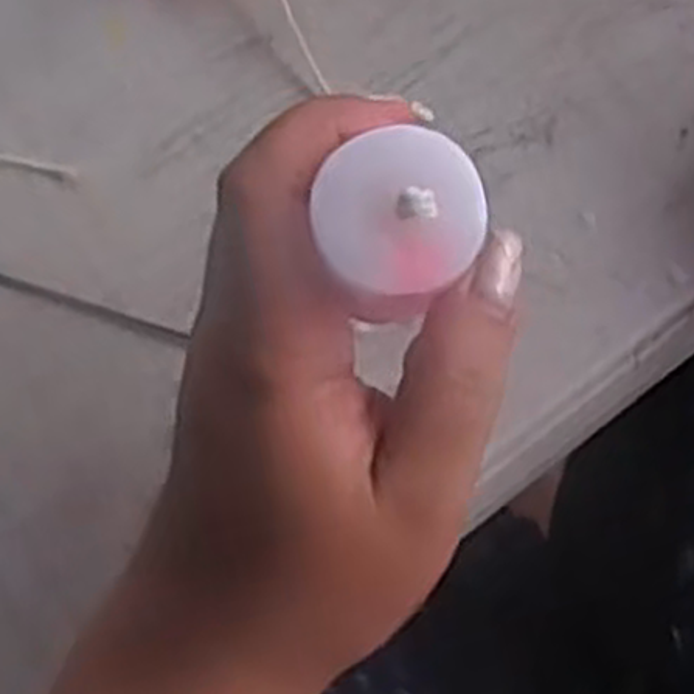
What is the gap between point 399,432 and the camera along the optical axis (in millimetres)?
246

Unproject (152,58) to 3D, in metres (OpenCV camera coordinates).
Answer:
(-0.062, -0.094, 0.402)

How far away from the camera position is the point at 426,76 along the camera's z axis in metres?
0.380

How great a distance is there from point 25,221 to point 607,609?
0.911 ft

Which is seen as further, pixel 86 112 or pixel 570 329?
pixel 86 112

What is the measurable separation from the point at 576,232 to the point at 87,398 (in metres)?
0.149

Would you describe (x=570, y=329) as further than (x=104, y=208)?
No

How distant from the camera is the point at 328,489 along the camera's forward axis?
242 mm

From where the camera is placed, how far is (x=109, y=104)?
39.9 cm

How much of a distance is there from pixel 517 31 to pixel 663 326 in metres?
0.110

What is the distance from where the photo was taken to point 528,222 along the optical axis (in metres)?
0.358

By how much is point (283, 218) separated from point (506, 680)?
1.073ft

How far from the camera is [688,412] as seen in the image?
51.6 cm

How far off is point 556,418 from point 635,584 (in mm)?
178

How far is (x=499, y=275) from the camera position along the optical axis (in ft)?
0.809

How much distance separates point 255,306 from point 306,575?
0.054 metres

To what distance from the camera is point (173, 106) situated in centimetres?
39.4

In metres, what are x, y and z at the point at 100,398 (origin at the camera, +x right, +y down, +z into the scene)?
(-0.069, 0.014, 0.358)

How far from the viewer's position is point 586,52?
377mm

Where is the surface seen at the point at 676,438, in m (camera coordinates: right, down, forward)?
(0.143, 0.040, 0.512)
